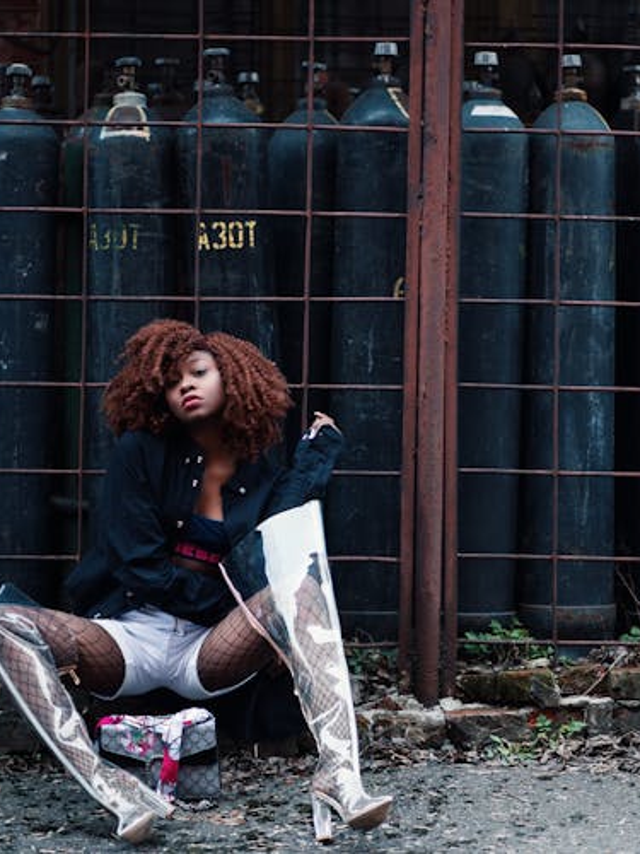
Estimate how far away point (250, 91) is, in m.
5.354
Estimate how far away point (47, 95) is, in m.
5.398
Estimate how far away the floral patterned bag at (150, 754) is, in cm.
422.3
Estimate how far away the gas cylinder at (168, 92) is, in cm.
537.5
